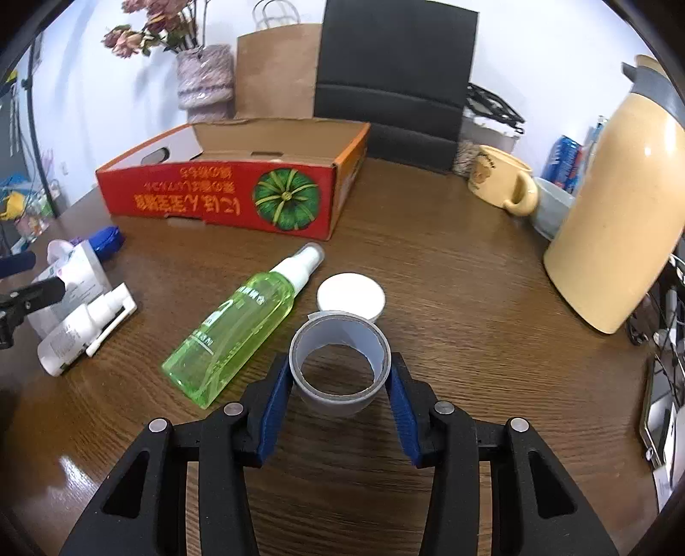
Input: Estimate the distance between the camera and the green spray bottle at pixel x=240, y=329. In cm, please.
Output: About 12.5 centimeters
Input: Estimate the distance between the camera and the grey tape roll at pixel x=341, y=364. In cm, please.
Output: About 14.6 centimeters
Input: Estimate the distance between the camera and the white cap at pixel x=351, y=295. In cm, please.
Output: About 16.0 centimeters
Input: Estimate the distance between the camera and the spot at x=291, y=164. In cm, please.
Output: About 17.6 centimeters
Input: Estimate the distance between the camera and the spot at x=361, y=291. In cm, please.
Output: About 16.3 centimeters
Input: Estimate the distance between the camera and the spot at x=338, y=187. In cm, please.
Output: About 19.7 centimeters
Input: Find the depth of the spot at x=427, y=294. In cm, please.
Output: About 19.1 centimeters
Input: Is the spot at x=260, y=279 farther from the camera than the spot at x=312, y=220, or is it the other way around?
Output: The spot at x=312, y=220
